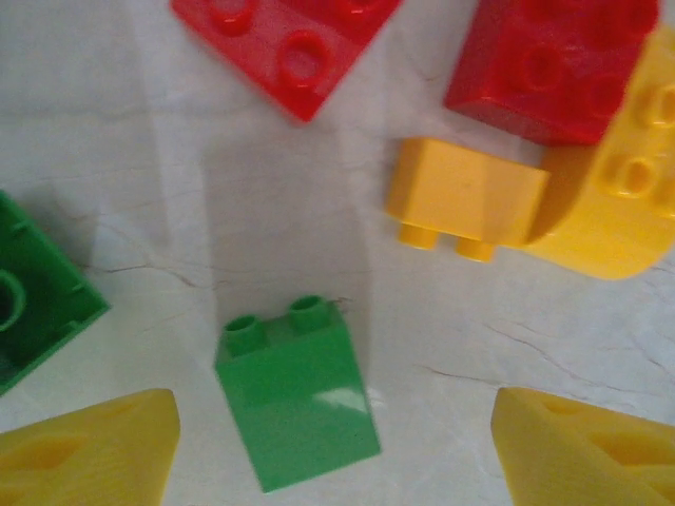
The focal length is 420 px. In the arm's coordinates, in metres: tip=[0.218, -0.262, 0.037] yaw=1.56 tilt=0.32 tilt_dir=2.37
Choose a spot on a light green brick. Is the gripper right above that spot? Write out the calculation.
Light green brick: at (299, 391)
Spot straight below the gripper: (329, 398)
Gap right in the picture ~ -0.008 m
Gap up in the picture ~ 0.003 m
Picture right, in the arm's axes = (cos(yaw), sin(yaw)) = (cos(1.56), sin(1.56)) = (0.011, 1.000)
Picture up, in the arm's axes = (-sin(yaw), cos(yaw)) = (-1.000, 0.011)
Move = gap right * picture right + gap up * picture up = -0.008 * (0.011, 1.000) + 0.003 * (-1.000, 0.011) = (-0.003, -0.008) m
Target = tip + move = (0.218, -0.262) + (-0.003, -0.008) = (0.215, -0.270) m
Length of the move = sqrt((-0.003)**2 + (-0.008)**2) = 0.009 m
Lined up (within 0.02 m)? 0.009 < 0.02, so yes
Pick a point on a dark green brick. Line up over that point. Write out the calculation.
Dark green brick: at (33, 296)
Spot straight below the gripper: (329, 398)
Gap right in the picture ~ -0.062 m
Gap up in the picture ~ 0.028 m
Picture right, in the arm's axes = (cos(yaw), sin(yaw)) = (cos(1.56), sin(1.56)) = (0.011, 1.000)
Picture up, in the arm's axes = (-sin(yaw), cos(yaw)) = (-1.000, 0.011)
Move = gap right * picture right + gap up * picture up = -0.062 * (0.011, 1.000) + 0.028 * (-1.000, 0.011) = (-0.029, -0.062) m
Target = tip + move = (0.218, -0.262) + (-0.029, -0.062) = (0.189, -0.324) m
Length of the move = sqrt((-0.029)**2 + (-0.062)**2) = 0.068 m
Lined up already (within 0.02 m)? 0.068 >= 0.02, so no
